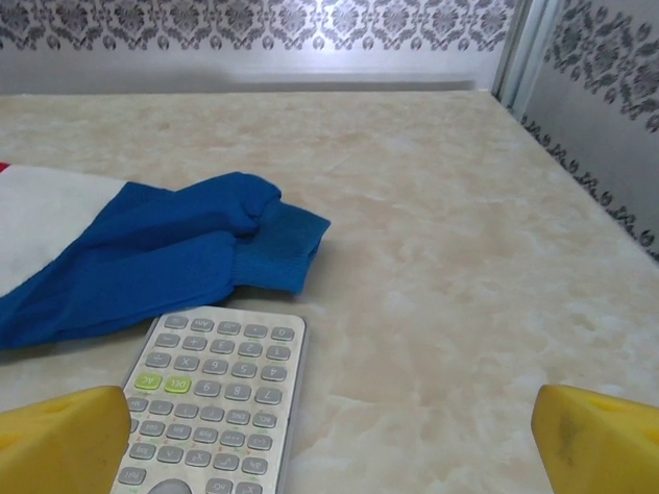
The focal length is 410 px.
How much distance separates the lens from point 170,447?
0.164m

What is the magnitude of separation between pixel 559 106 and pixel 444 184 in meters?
0.226

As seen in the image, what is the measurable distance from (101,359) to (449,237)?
0.753 feet

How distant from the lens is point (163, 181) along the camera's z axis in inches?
13.11

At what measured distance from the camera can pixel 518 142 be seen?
0.406 m

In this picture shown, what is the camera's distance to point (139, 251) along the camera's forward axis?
23.4 centimetres

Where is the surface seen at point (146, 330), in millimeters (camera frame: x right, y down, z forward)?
(-100, 46, 223)

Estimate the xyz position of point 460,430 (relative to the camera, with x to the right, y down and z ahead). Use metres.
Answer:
(0.061, 0.086, 0.189)

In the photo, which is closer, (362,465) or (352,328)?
(362,465)

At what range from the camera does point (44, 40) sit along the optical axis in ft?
1.486

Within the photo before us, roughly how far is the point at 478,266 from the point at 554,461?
0.195 metres

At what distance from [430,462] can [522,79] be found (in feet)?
1.605

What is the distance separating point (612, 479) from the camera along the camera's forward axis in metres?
0.069

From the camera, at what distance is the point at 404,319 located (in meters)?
0.237

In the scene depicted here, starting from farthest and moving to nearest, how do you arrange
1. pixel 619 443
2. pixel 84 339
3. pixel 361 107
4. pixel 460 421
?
pixel 361 107 > pixel 84 339 > pixel 460 421 > pixel 619 443

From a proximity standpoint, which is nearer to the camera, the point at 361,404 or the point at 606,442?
the point at 606,442

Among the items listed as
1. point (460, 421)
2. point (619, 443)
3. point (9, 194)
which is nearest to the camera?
point (619, 443)

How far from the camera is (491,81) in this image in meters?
0.537

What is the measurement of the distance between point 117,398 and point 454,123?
419 mm

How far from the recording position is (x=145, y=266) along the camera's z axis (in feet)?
0.710

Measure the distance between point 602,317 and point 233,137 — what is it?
0.332m

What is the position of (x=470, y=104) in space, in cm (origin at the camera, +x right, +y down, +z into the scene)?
(16.2, -16.3, 47.1)

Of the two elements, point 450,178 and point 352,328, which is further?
point 450,178
